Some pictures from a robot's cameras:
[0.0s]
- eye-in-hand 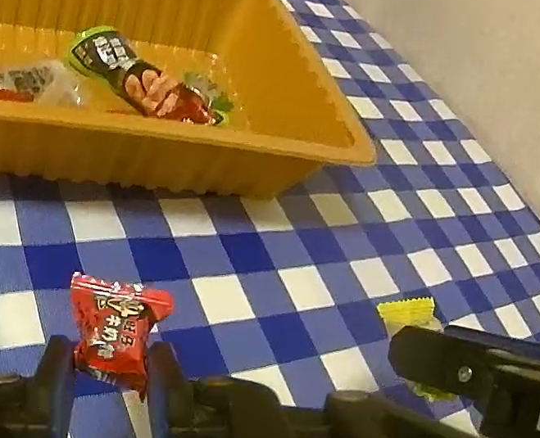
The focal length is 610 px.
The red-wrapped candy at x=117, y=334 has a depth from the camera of 154 millimeters.
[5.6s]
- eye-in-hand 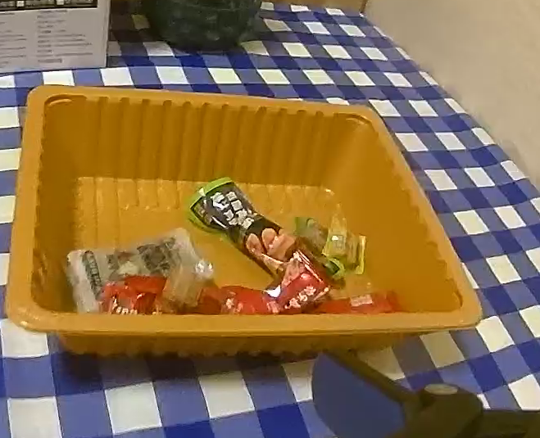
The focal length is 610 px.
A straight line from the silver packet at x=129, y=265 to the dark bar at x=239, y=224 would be 87 millimeters long.
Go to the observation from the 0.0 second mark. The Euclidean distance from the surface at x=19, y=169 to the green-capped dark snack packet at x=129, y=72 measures 110 millimeters.
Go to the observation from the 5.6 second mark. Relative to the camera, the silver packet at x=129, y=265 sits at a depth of 363 millimeters.
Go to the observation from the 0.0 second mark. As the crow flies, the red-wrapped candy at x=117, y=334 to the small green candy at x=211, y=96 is 275 millimeters.
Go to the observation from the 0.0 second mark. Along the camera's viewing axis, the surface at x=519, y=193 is 549 millimeters out.
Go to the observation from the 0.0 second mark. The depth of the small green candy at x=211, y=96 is 405 millimeters.
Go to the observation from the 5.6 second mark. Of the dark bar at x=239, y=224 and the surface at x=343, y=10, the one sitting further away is the surface at x=343, y=10.
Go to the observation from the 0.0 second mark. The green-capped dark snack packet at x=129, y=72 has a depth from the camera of 374 millimeters.
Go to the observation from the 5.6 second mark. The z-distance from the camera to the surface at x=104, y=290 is 340 millimeters.
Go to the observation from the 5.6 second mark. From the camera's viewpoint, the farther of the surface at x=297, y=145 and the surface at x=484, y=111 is the surface at x=484, y=111.
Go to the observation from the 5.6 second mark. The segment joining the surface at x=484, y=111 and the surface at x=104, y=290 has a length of 497 millimeters.
